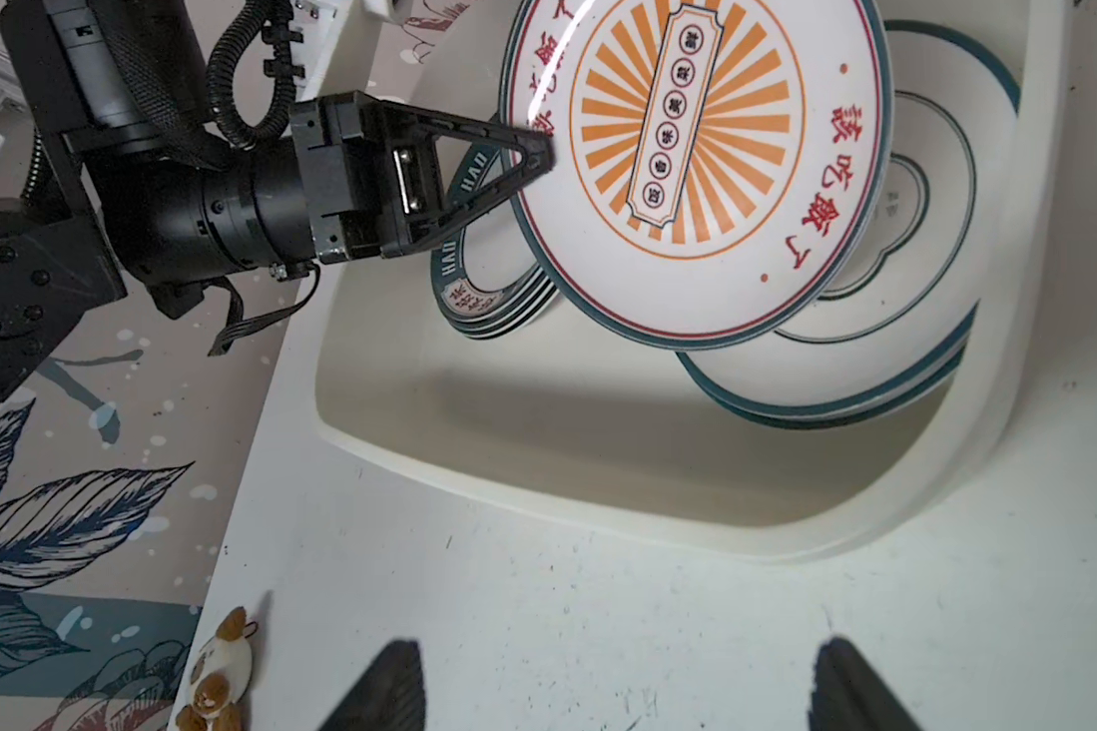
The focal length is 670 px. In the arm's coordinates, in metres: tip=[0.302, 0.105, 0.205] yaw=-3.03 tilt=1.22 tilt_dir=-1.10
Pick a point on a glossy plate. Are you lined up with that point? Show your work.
Glossy plate: at (696, 44)
Going straight down, the gripper lands at: (1031, 727)
Offset right in the image: about -0.021 m
Offset up in the image: about 0.224 m
Image right, in the arm's axes = (cos(yaw), sin(yaw)) = (cos(-3.03), sin(-3.03)) = (-0.994, -0.111)
Image up, in the arm's axes = (-sin(yaw), cos(yaw)) = (0.111, -0.994)
Move = offset right * image right + offset up * image up = -0.021 * (-0.994, -0.111) + 0.224 * (0.111, -0.994) = (0.046, -0.220) m
Target = tip + move = (0.302, 0.105) + (0.046, -0.220) = (0.348, -0.115) m
Length of the move = sqrt(0.046^2 + (-0.220)^2) = 0.225 m
Lined up (within 0.02 m)? 0.225 >= 0.02, so no
